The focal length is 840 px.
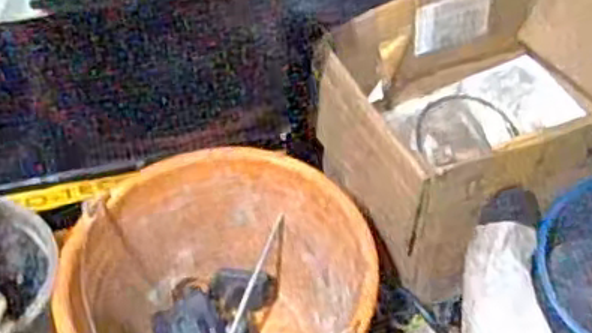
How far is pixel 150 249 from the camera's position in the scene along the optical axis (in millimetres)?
772

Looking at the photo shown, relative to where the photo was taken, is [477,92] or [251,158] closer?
[251,158]

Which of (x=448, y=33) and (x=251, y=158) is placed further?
(x=448, y=33)

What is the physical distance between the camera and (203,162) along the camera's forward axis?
75.0 centimetres

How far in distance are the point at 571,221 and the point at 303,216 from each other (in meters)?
0.30

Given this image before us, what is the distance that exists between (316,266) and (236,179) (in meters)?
0.11

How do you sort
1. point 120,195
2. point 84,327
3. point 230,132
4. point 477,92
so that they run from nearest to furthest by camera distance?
point 84,327, point 120,195, point 230,132, point 477,92

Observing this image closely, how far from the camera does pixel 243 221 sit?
31.86 inches

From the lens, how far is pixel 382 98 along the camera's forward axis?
0.86 m

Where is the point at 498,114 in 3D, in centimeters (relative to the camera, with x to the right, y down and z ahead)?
(21.8, -5.6, 90.3)

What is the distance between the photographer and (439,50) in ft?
2.87

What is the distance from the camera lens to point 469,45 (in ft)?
2.92

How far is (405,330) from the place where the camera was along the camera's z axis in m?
0.78

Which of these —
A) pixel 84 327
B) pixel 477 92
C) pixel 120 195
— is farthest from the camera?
pixel 477 92

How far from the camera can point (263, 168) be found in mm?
761

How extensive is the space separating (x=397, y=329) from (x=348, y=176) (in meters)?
0.15

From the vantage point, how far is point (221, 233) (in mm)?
804

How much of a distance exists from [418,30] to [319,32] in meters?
0.12

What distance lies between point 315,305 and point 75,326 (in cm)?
23.5

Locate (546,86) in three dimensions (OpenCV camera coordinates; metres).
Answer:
(0.275, -0.088, 0.922)

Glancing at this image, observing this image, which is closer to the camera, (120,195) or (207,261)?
(120,195)

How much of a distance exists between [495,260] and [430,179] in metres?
0.10

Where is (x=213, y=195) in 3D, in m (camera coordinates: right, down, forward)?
(-0.075, 0.027, 0.772)
